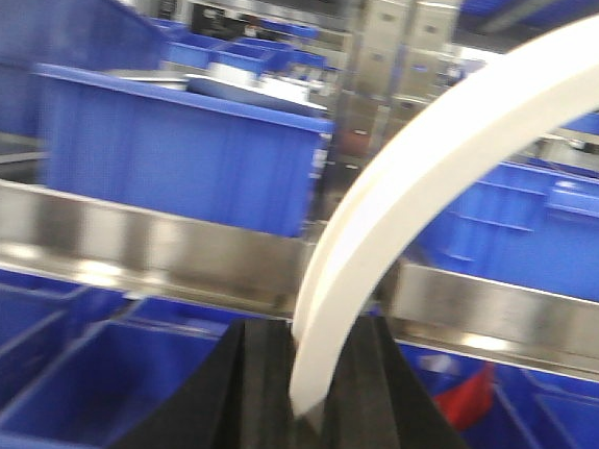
Measured point to point, the surface at (489, 431) and the surface at (256, 345) are 105.9 cm apart.
The distance between the lens and the surface at (489, 431) is 102.0 cm.
The surface at (160, 127) appears at a camera distance of 61.2 cm.
